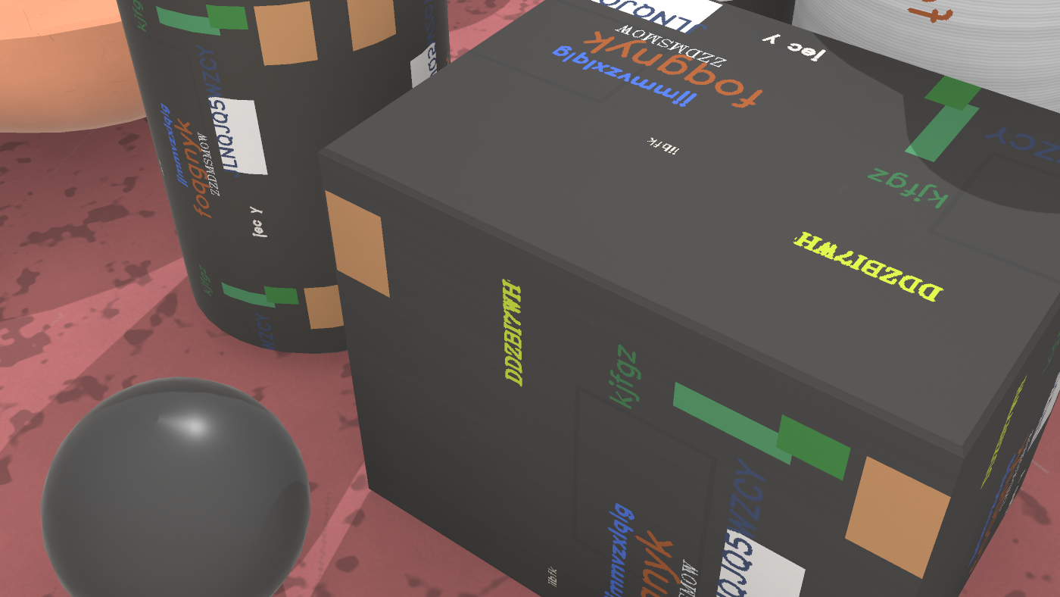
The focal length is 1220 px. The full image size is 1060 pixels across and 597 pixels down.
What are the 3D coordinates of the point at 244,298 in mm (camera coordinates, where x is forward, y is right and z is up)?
(244, -57, 0)

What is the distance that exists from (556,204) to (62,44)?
144mm

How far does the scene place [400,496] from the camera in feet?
0.737

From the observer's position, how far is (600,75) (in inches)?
7.59

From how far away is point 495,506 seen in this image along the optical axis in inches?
8.07

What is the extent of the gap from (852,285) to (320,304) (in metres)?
0.120

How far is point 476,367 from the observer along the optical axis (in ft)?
0.607

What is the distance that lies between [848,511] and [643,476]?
3.3 cm

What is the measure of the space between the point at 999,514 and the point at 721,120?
3.53 inches

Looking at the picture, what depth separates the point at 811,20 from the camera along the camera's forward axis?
0.728ft

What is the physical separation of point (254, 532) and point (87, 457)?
0.028 m

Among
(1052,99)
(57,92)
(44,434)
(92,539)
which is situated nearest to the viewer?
(92,539)

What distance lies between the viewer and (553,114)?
0.606ft

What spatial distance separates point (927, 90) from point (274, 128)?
109 millimetres

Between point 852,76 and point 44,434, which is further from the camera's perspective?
point 44,434

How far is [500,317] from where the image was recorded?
17.4cm

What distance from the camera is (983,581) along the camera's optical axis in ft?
0.706

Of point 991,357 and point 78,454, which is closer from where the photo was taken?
point 991,357

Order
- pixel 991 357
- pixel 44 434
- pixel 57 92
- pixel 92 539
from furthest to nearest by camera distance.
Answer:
pixel 57 92 → pixel 44 434 → pixel 92 539 → pixel 991 357

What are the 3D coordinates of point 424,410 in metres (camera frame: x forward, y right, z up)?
(0.202, -0.017, -0.018)

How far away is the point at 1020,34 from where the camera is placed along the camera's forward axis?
19.8cm

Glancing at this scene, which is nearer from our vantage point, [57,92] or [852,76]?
[852,76]

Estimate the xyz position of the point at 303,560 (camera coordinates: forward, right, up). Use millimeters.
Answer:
(220, -41, -47)
